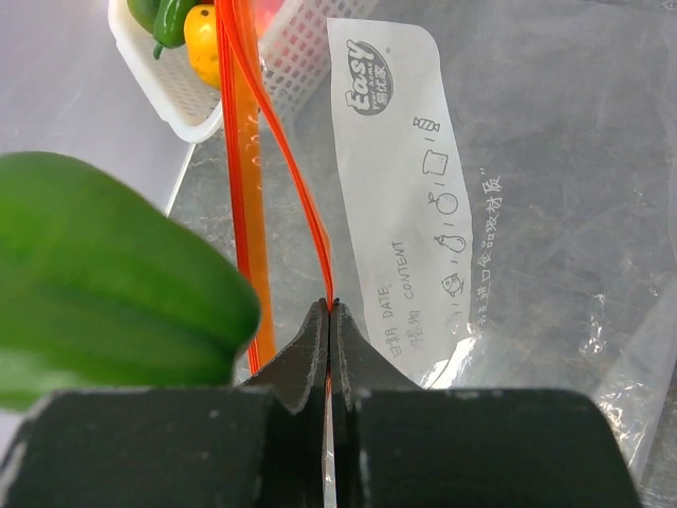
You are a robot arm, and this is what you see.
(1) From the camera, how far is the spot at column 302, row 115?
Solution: Its depth is about 40.5 centimeters.
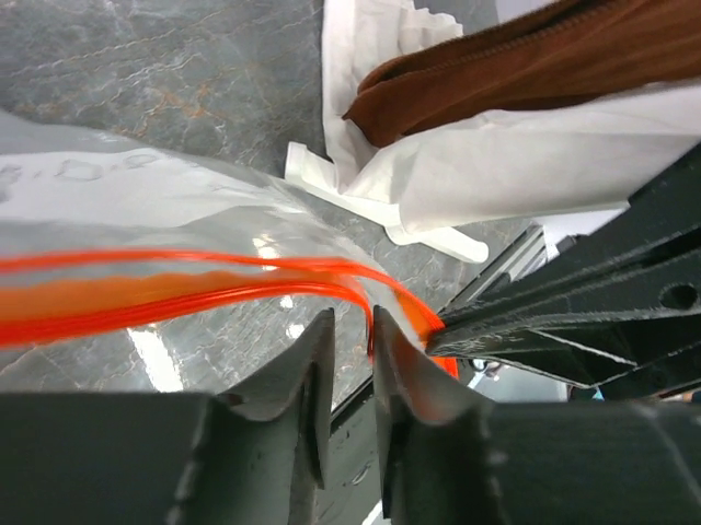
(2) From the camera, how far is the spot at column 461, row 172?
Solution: Its depth is about 21.8 centimeters.
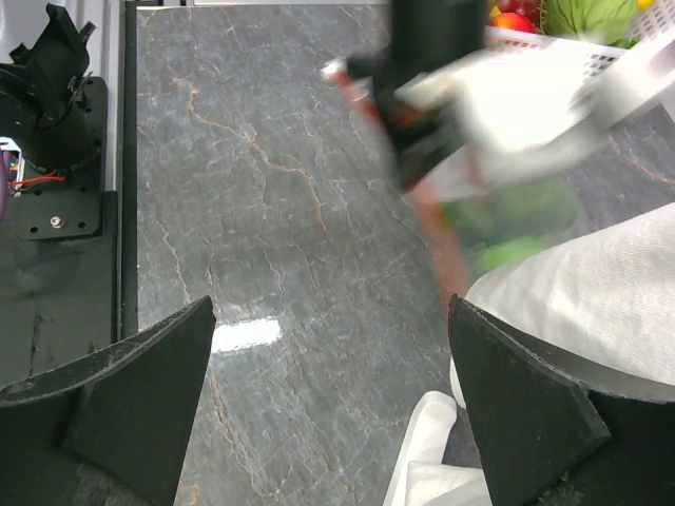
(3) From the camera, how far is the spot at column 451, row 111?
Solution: Its depth is about 18.5 centimeters.
